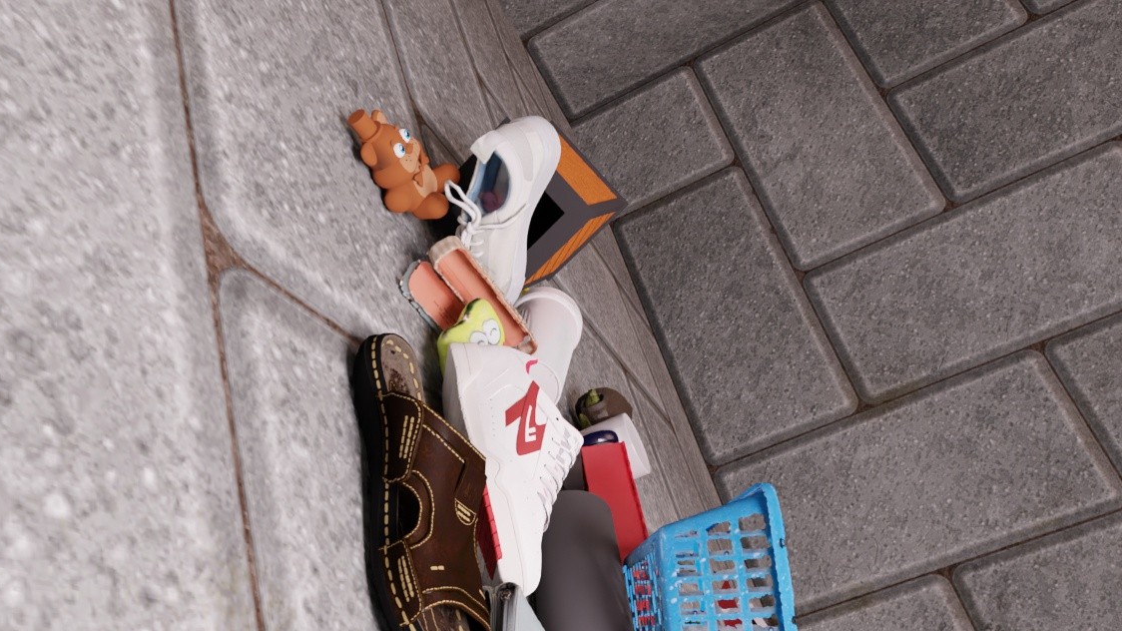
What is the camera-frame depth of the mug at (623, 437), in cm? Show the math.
Opposite edges: (594, 424), (650, 473)
Real size parallel to the image plane ≈ 9.0 cm
Size in the image = sqrt((650 - 594)^2 + (473 - 424)^2) = 74 px
Focal length ≈ 920 px
Depth = focal length * real size / size in the image = 920 * 9.0 / 74 = 111.9 cm
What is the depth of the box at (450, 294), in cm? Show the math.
Opposite edges: (442, 239), (534, 352)
Real size parallel to the image plane ≈ 14.3 cm
Size in the image = sqrt((534 - 442)^2 + (352 - 239)^2) = 146 px
Depth = focal length * real size / size in the image = 920 * 14.3 / 146 = 90.1 cm
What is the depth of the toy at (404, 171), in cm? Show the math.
Opposite edges: (348, 123), (444, 193)
Real size parallel to the image plane ≈ 11.7 cm
Size in the image = sqrt((444 - 348)^2 + (193 - 123)^2) = 119 px
Depth = focal length * real size / size in the image = 920 * 11.7 / 119 = 90.5 cm
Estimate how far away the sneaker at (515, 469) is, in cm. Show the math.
Opposite edges: (470, 342), (531, 595)
Real size parallel to the image plane ≈ 20.8 cm
Size in the image = sqrt((531 - 470)^2 + (595 - 342)^2) = 260 px
Depth = focal length * real size / size in the image = 920 * 20.8 / 260 = 73.6 cm
